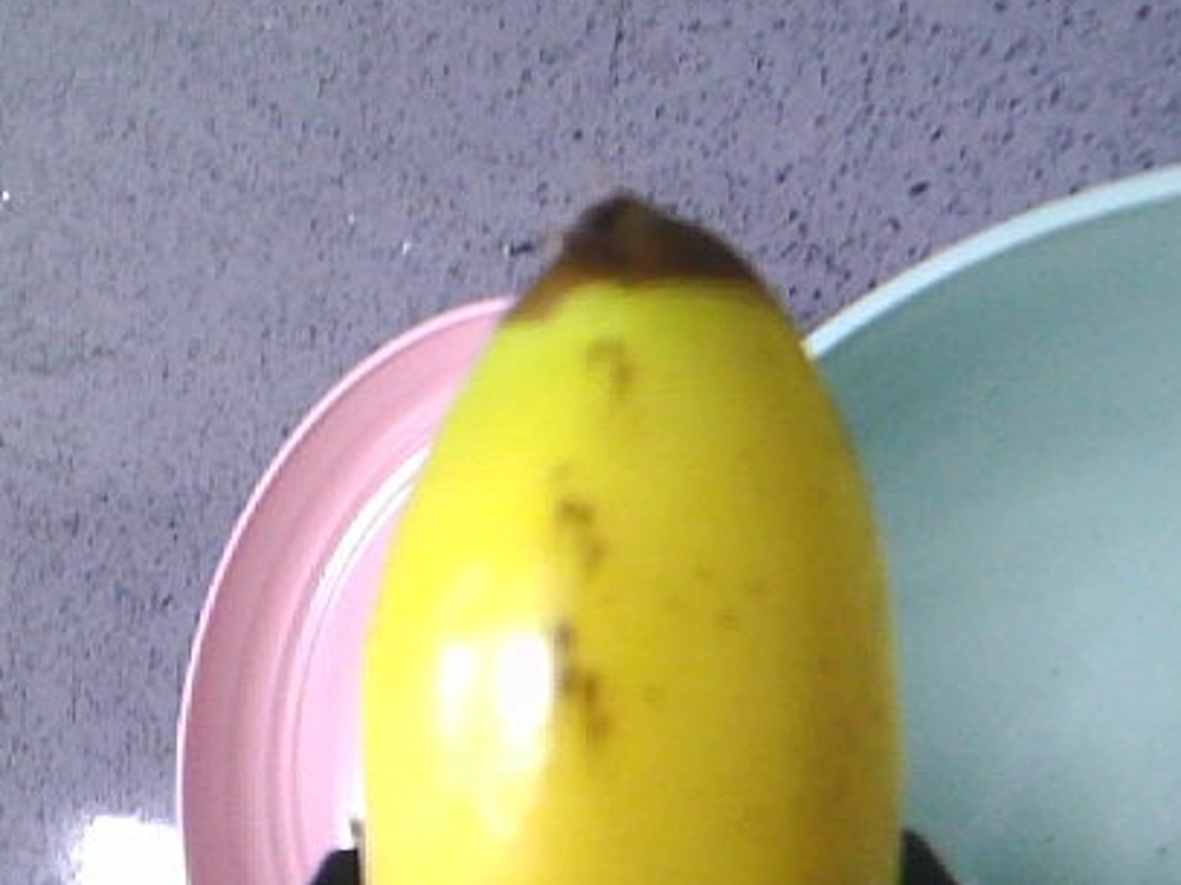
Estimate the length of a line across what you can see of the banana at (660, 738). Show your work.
Real size ~ 3.3 cm
Endpoints: (364, 738), (895, 738)
Size in the image = 895 - 364 = 531 px
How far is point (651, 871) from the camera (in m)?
0.077
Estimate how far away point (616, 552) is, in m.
0.080
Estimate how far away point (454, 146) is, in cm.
41.0
